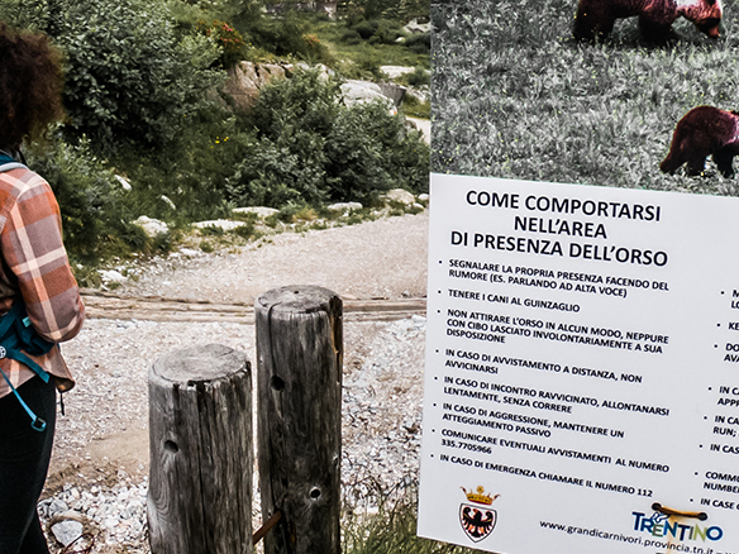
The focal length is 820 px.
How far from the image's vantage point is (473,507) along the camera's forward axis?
188 cm

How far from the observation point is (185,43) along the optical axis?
12.2 m

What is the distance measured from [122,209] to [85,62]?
264cm

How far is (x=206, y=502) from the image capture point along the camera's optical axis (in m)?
1.84

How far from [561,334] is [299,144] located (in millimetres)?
11783

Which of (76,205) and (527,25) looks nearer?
(527,25)

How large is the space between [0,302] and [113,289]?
5884 millimetres

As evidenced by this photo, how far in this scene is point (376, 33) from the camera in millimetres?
47753

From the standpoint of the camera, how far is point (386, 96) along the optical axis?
68.0 feet

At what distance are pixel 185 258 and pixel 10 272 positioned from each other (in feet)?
23.4

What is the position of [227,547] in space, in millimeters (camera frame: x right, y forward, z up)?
(-312, 1884, -584)

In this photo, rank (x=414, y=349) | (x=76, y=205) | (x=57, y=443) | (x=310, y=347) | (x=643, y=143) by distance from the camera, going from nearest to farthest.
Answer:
1. (x=643, y=143)
2. (x=310, y=347)
3. (x=57, y=443)
4. (x=414, y=349)
5. (x=76, y=205)

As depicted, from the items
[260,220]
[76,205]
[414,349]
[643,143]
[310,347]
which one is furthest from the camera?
[260,220]

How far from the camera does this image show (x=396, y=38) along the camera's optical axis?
4710cm

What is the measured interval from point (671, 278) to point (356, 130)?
41.3 ft

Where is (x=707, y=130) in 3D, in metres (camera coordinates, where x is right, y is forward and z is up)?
(0.62, 1.50, 0.27)

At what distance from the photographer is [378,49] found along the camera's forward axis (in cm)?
4361

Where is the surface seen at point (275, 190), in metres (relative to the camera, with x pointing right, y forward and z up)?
(-1.42, 12.28, 1.31)

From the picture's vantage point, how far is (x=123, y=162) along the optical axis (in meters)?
11.3

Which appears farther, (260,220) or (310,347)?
(260,220)

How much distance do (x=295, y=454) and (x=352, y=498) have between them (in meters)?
2.70

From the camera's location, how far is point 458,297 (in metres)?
1.75

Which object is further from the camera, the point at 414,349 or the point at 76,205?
the point at 76,205
